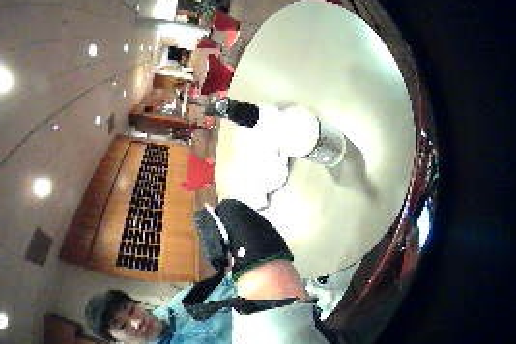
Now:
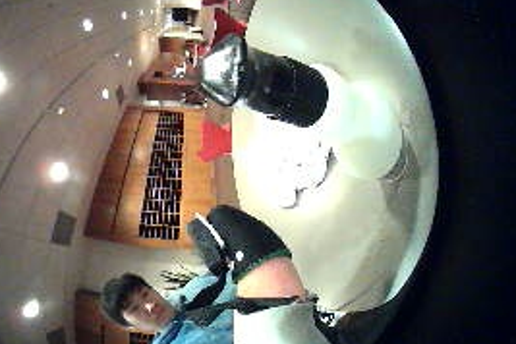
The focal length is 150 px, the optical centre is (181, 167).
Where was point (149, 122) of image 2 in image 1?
[135, 153]
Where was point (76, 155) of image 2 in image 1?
[62, 175]
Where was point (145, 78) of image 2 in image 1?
[136, 110]
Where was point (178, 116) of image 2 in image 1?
[164, 150]
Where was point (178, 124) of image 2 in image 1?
[164, 157]
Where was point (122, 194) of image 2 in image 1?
[102, 221]
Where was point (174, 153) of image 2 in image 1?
[158, 184]
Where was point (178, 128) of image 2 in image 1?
[163, 161]
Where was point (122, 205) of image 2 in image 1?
[102, 233]
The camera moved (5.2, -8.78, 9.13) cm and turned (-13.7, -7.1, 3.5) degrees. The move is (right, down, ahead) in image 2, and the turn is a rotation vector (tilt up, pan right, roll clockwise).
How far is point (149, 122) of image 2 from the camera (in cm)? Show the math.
Match in image 1: (135, 153)
Lens distortion: small
Without the rotation = (135, 153) rotated by (13.7, 7.1, -3.5) degrees = (151, 119)
Shift in y = 119 - 122 = -3 px, too small to triangulate
Estimated depth ≈ 379.5 cm
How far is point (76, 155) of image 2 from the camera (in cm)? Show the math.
Match in image 1: (62, 175)
Lens distortion: too large to triangulate
Estimated depth ≈ 227.9 cm
